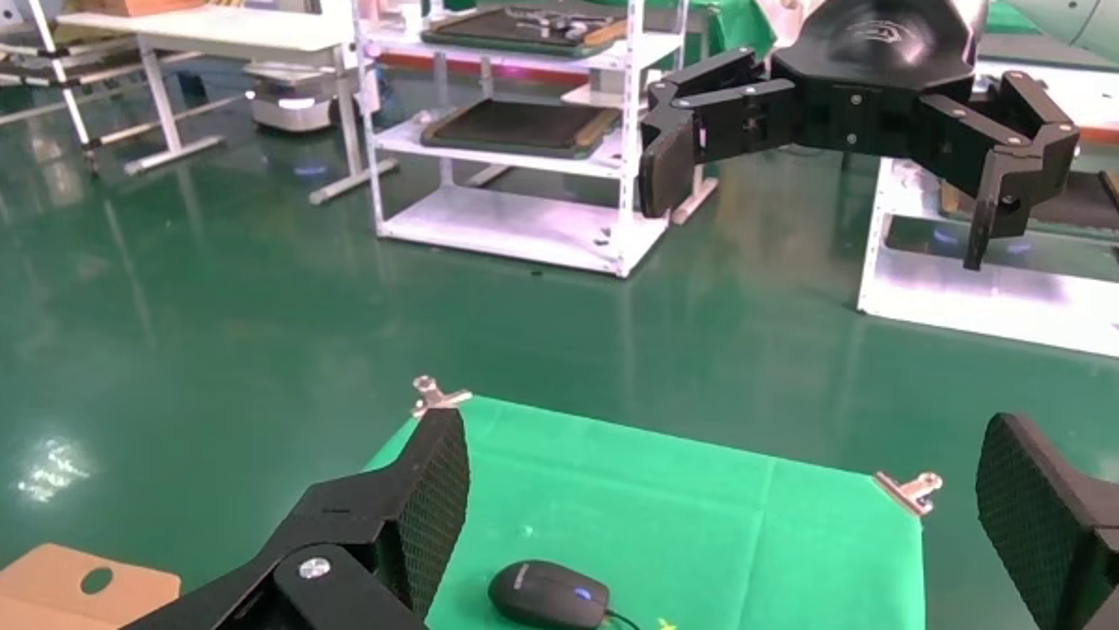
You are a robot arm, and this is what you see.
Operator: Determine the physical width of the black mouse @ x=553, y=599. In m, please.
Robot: 0.051 m
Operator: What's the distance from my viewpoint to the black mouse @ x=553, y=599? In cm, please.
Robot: 67.3 cm
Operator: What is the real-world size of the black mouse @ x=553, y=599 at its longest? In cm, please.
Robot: 9.9 cm
